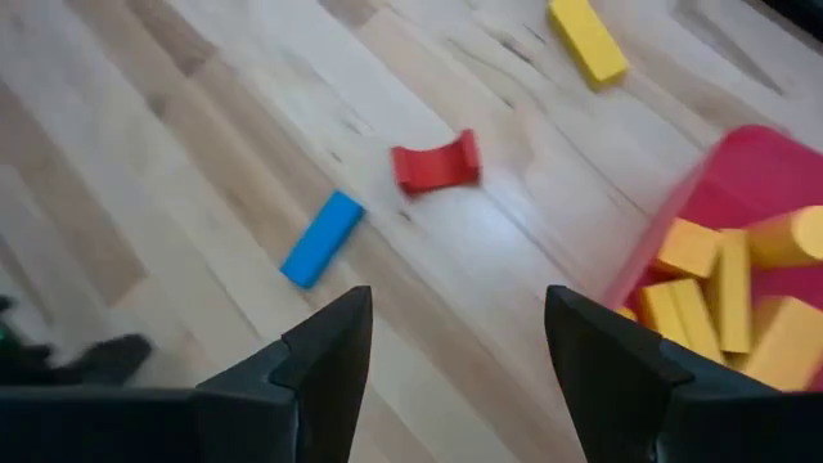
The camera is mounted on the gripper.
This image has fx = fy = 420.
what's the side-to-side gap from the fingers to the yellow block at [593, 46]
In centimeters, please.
11.9 cm to the right
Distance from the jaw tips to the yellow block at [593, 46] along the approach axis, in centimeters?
23.9 cm
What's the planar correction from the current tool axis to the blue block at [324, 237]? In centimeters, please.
8.0 cm to the left, 5.8 cm down
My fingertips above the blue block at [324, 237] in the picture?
no
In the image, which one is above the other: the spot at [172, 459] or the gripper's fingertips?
the gripper's fingertips
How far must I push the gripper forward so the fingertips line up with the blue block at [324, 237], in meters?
0.196 m
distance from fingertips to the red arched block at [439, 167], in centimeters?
21.6 cm
